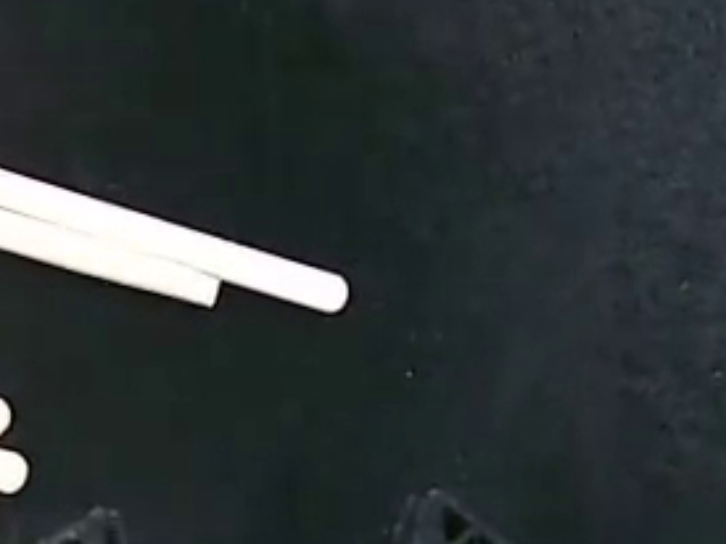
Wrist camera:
Query: The point at [233, 532] — depth? (Unit: inches)
Result: Somewhere near 6.8 inches.
Query: Looking at this photo, what's the depth of the point at [677, 307]? (Unit: inches)
Result: It's about 7.9 inches away.
Query: Looking at this photo, what's the depth of the point at [85, 397]? (Unit: inches)
Result: Depth: 6.8 inches.
Query: What's the distance between the point at [677, 307] and the point at [11, 114]? (Unit: inches)
Result: Looks like 4.3 inches.
Query: The point at [339, 143] to the point at [671, 503], how far? (Unit: inches)
Result: Looks like 3.0 inches.
